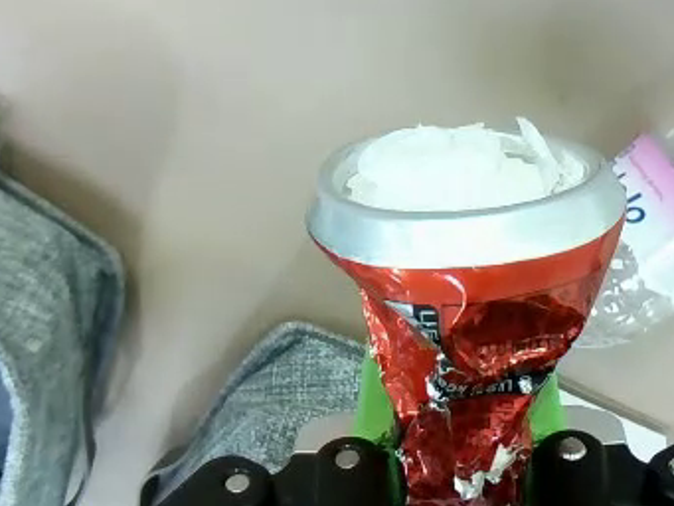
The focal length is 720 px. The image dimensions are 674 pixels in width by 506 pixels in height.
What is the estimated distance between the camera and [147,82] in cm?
26.2

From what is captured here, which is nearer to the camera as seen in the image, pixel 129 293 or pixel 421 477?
pixel 421 477

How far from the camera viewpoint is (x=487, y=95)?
0.822 ft

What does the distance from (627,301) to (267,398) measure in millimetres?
150

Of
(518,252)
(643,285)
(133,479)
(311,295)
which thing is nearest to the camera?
(518,252)

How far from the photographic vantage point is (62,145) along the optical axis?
0.279 m

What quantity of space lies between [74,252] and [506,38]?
0.195 m

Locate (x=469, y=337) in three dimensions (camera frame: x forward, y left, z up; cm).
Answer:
(10.8, -2.0, -1.3)

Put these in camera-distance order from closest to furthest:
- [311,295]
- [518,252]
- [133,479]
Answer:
[518,252], [311,295], [133,479]

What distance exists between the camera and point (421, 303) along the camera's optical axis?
107mm

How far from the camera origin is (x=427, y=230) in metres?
0.102

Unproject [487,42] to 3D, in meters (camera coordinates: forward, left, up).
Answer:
(0.241, -0.052, 0.074)

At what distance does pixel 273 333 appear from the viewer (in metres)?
0.306

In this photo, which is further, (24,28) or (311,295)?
(311,295)

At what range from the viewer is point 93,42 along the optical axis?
0.256 m

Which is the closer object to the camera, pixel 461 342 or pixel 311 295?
pixel 461 342

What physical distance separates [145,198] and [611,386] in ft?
0.723

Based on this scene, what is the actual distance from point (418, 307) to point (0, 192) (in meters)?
0.246

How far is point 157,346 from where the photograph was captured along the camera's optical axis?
1.054 feet

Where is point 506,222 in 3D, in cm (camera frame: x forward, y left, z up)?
(10.1, -2.4, 0.4)

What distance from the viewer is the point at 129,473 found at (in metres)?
0.367

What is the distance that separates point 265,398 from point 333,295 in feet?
0.170

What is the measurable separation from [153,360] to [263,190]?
10.5 cm
